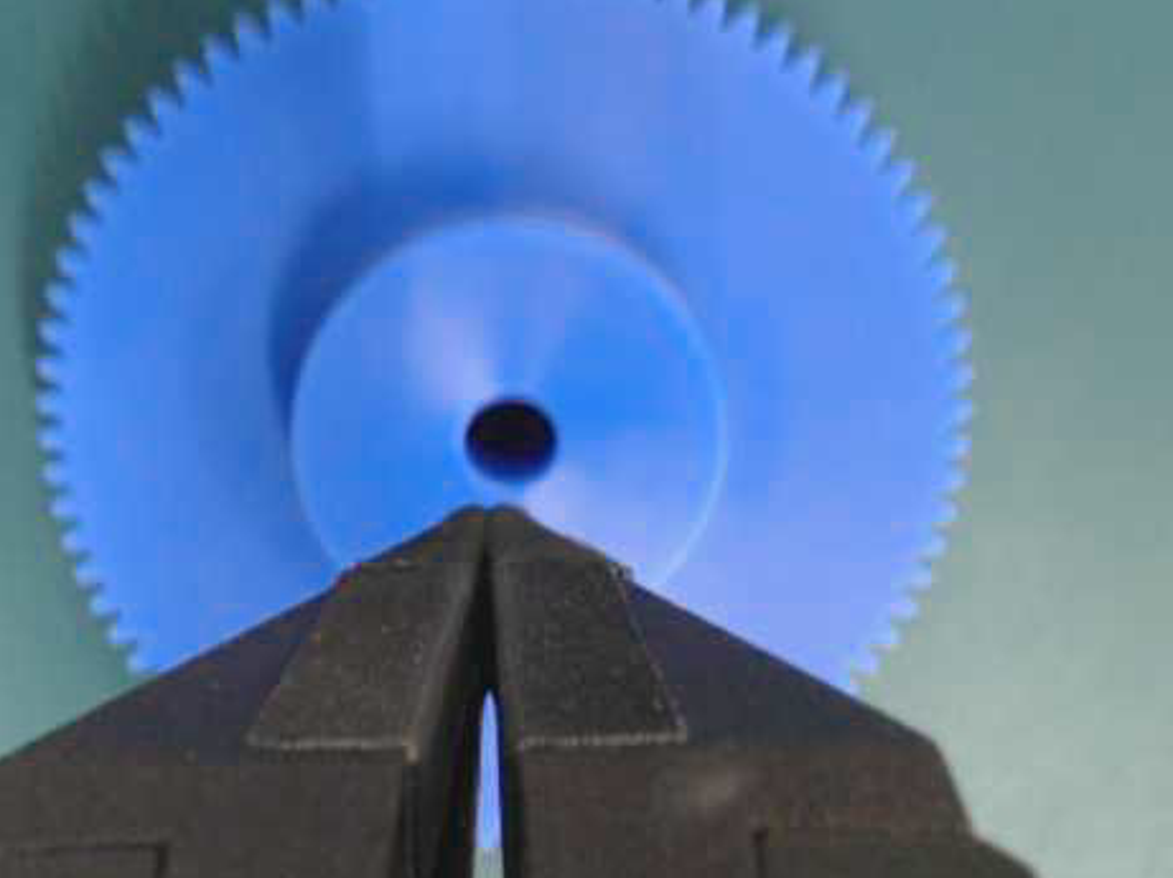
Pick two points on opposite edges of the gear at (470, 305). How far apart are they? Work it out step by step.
Real size ≈ 12.7 cm
Opposite edges: (50, 298), (959, 315)
Size in pixels = sqrt((959 - 50)^2 + (315 - 298)^2) = 909 px
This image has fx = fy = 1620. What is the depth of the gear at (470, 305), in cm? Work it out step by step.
Depth = focal length * real size / size in pixels = 1620 * 12.7 / 909 = 22.6 cm
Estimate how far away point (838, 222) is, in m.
0.225
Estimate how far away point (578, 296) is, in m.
0.216
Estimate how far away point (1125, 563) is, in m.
0.252
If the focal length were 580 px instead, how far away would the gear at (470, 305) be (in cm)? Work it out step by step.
Depth = focal length * real size / size in pixels = 580 * 12.7 / 909 = 8.1 cm
